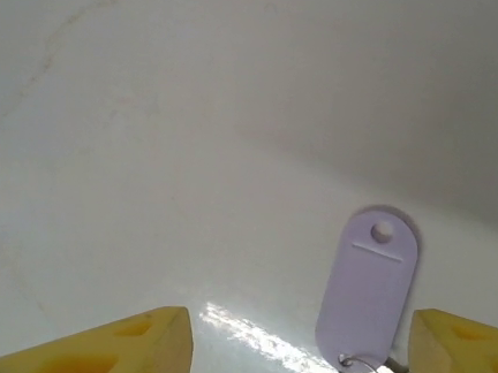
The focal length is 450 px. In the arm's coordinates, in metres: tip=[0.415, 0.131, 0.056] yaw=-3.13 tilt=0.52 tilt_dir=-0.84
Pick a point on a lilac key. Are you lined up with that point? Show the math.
Lilac key: at (369, 288)
Going straight down, the gripper lands at: (349, 271)
Gap right in the picture ≈ 0.006 m
Gap up in the picture ≈ -0.004 m
Picture right, in the arm's axes = (cos(yaw), sin(yaw)) = (cos(-3.13), sin(-3.13)) = (-1.000, -0.012)
Picture up, in the arm's axes = (-sin(yaw), cos(yaw)) = (0.012, -1.000)
Move = gap right × picture right + gap up × picture up = 0.006 × (-1.000, -0.012) + (-0.004) × (0.012, -1.000) = (-0.006, 0.004) m
Target = tip + move = (0.415, 0.131) + (-0.006, 0.004) = (0.409, 0.135) m
Length of the move = √((-0.006)² + 0.004²) = 0.007 m
Lined up (within 0.02 m)? 0.007 < 0.02, so yes
